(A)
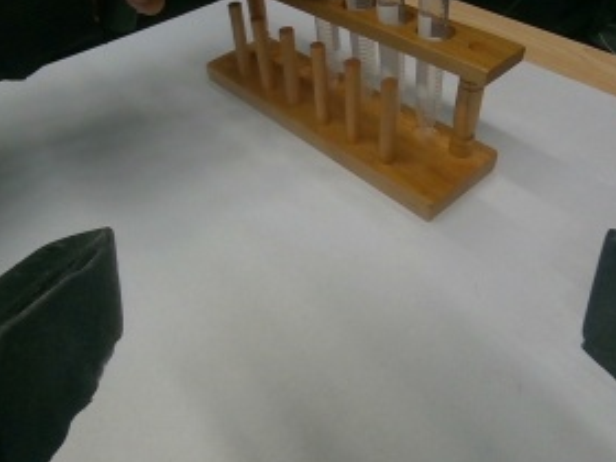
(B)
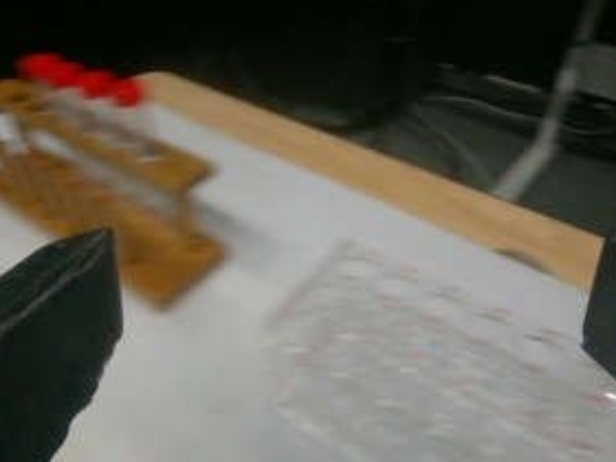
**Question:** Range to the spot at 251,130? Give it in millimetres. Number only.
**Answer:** 551

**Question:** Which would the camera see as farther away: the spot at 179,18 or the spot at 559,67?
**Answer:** spot at 559,67

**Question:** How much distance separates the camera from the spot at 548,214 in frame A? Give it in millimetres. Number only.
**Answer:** 284

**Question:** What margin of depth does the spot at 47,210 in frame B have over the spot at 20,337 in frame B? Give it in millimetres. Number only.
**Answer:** 314

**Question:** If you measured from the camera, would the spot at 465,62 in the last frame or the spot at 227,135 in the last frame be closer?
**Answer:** spot at 227,135 in the last frame

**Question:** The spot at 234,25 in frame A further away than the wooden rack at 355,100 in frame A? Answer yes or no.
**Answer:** Yes.

